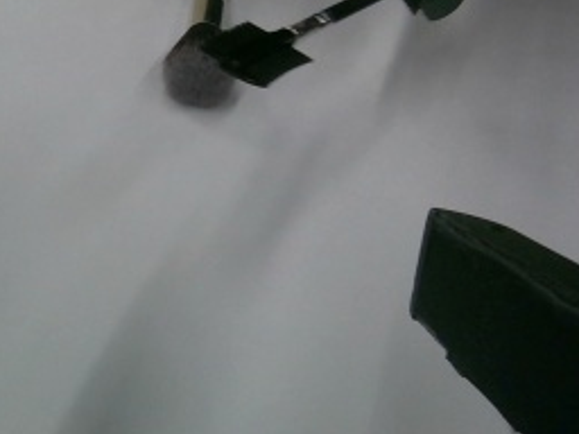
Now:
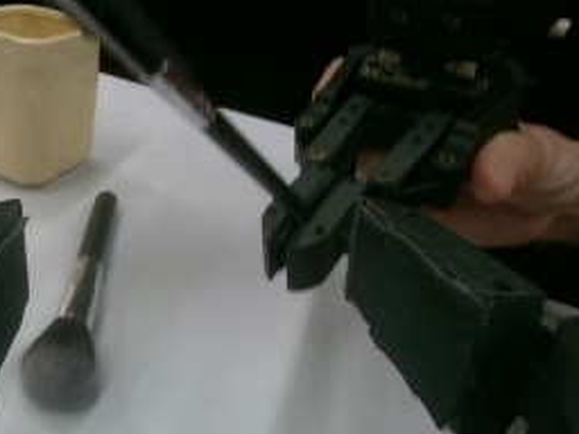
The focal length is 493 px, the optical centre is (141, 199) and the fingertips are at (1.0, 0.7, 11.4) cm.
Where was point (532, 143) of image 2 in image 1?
out of view
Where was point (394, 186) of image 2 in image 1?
out of view
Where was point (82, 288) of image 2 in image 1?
[210, 0]
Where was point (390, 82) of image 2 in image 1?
out of view
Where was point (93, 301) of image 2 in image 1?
[223, 11]
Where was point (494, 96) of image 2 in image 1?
out of view
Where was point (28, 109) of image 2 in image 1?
out of view
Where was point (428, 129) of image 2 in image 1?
out of view
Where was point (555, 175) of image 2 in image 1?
out of view
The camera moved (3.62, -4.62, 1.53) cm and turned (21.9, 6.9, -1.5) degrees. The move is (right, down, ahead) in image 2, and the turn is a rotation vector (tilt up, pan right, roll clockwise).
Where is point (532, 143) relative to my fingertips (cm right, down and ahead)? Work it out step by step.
In image 1: out of view, so can't triangulate
Depth by eye ~ 19.6 cm
Right of the camera ~ 15.8 cm
Down from the camera ~ -2.3 cm
Offset = (right, down, depth) - fingertips = (15.8, -2.3, 19.6) - (1.0, 0.7, 11.4) = (14.8, -3.0, 8.2) cm
Would the fingertips close on that exact spot? no
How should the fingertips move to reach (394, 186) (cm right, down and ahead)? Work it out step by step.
In image 1: out of view, so can't triangulate
Depth by eye ~ 16.7 cm
Right of the camera = (x - centre x) * depth / focal length = (394 - 141) * 16.7 / 493 = 8.6 cm
Down from the camera = (y - centre y) * depth / focal length = (186 - 199) * 16.7 / 493 = -0.4 cm
Offset = (right, down, depth) - fingertips = (8.6, -0.4, 16.7) - (1.0, 0.7, 11.4) = (7.6, -1.1, 5.3) cm
Would the fingertips close on that exact spot? no
